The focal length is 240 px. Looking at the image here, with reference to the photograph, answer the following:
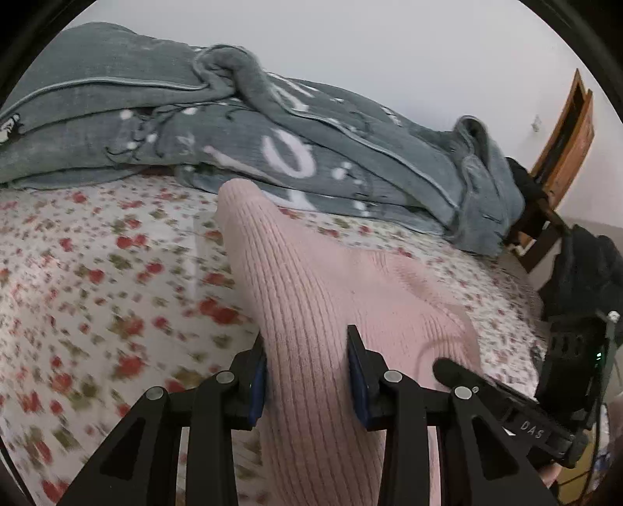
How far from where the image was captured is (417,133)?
613mm

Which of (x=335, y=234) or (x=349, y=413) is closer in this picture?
(x=349, y=413)

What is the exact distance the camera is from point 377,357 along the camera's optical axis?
0.093 m

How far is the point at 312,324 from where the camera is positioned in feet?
0.342

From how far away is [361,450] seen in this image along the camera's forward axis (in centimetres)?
7.9

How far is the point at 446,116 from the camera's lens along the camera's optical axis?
2.087ft

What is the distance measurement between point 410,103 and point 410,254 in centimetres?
56.7

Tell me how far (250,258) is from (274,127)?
282 mm

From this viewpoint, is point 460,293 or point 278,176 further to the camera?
point 460,293

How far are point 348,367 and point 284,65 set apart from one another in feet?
2.259

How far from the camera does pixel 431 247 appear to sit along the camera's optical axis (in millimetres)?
481

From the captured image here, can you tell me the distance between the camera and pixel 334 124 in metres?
0.353

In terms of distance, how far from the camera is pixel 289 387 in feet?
0.295

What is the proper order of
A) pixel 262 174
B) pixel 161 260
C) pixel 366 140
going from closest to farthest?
pixel 161 260 < pixel 262 174 < pixel 366 140

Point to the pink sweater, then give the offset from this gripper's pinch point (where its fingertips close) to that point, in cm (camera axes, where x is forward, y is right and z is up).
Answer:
(312, 296), offset (-1.6, 0.2, 2.2)

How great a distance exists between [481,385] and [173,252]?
1.065 ft

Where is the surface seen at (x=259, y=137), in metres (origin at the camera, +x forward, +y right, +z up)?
(0.301, -0.068, 0.191)

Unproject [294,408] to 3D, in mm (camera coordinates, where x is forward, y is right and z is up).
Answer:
(86, -5, -56)
